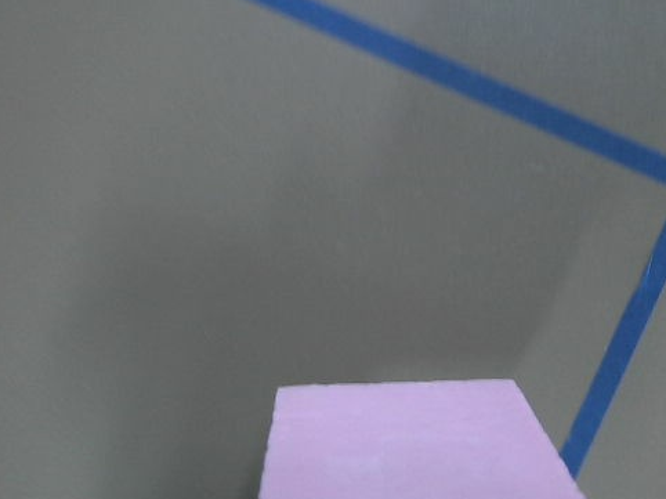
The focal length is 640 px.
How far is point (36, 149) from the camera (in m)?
0.250
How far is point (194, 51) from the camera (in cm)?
24.6
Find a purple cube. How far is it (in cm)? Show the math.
Position in the image: (361, 495)
Edges: (263, 477), (569, 477)
Size in the image = 569 - 263 = 306 px
Real size ≈ 6.7 cm
Depth = focal length * real size / size in the image = 640 * 6.7 / 306 = 14.0 cm
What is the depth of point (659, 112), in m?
0.244
